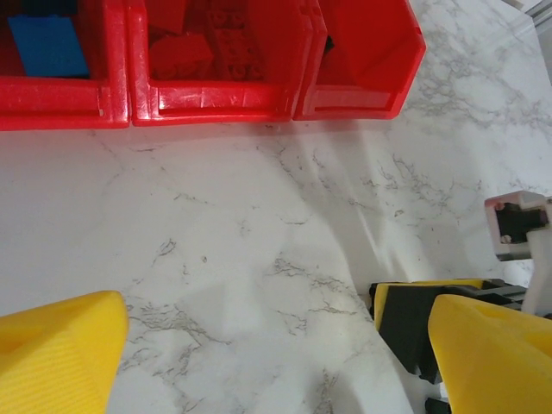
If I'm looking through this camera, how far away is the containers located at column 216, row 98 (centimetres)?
Its depth is about 22.9 centimetres.
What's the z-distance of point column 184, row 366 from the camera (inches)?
Depth: 8.5 inches.
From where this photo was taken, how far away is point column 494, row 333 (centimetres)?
6.9 centimetres.
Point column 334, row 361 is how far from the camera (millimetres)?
265 millimetres, roughly.
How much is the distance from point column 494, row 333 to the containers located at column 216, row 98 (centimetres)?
About 20.7 centimetres, straight-line.
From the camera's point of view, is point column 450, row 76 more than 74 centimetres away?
no
